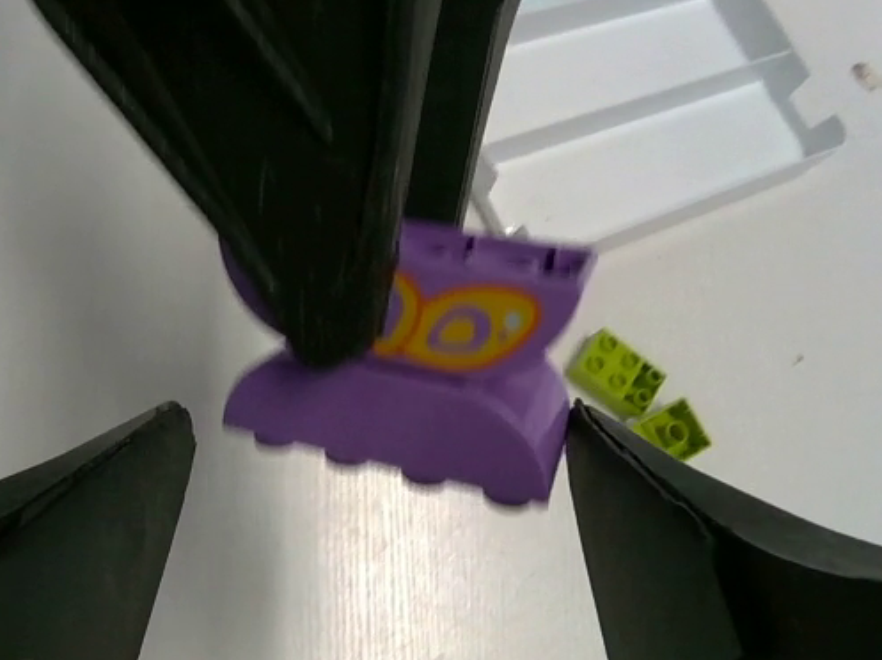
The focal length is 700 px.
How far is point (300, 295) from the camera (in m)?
0.110
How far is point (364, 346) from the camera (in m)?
0.114
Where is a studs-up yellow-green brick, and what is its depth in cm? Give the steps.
Position in the image: (606, 369)
Endpoints: (580, 349), (650, 401)
Size in pixels = sqrt((650 - 580)**2 + (401 - 349)**2) = 87 px
Actual size ~ 5.0 cm
Distance = focal length * actual size / size in pixels = 700 * 5.0 / 87 = 40.2 cm
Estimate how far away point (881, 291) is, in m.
0.485
